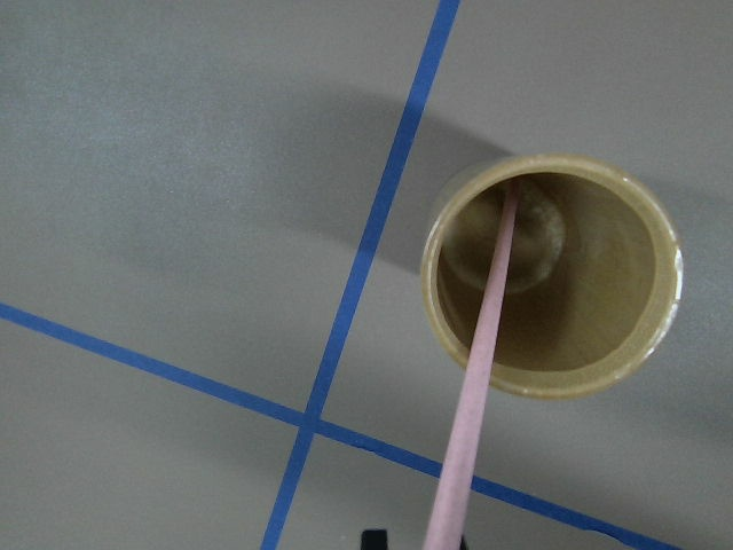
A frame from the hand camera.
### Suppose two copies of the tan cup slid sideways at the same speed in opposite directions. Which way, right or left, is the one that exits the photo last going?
Left

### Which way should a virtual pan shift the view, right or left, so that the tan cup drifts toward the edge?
Left

